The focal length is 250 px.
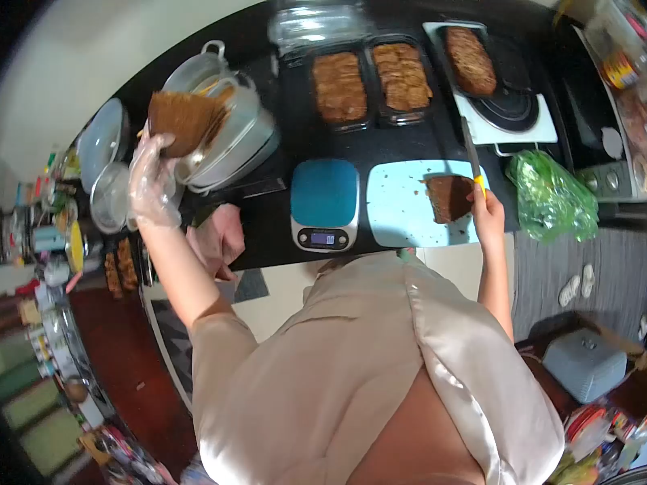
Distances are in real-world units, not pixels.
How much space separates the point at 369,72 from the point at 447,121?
211mm

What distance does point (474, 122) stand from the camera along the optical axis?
419 millimetres

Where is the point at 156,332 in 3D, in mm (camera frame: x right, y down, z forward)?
(-1510, 779, 1753)

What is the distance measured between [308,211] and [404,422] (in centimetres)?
46.5

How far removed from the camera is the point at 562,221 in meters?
0.360

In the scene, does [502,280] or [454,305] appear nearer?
[454,305]

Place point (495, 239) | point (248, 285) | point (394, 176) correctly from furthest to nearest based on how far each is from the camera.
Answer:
point (248, 285) > point (394, 176) > point (495, 239)

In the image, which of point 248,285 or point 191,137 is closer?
point 191,137

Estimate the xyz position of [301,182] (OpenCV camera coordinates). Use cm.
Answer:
(-5.1, -13.4, 54.6)

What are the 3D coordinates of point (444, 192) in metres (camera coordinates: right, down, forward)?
(0.241, -0.103, 0.451)

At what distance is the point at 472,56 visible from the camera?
35.1cm

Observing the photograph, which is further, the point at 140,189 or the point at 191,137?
the point at 191,137

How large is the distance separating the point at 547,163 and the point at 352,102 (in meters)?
0.445

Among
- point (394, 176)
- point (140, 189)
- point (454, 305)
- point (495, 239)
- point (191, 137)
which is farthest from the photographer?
point (394, 176)

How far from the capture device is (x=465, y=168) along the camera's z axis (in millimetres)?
483

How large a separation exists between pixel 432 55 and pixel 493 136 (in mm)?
249

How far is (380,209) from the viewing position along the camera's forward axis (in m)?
0.532

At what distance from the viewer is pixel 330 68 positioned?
44.6 centimetres

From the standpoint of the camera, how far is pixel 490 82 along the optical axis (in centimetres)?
36.0

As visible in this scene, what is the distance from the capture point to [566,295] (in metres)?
1.063

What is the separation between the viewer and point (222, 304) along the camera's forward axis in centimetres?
144.9

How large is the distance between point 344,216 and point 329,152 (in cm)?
15.4

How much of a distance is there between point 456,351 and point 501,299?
0.219 m
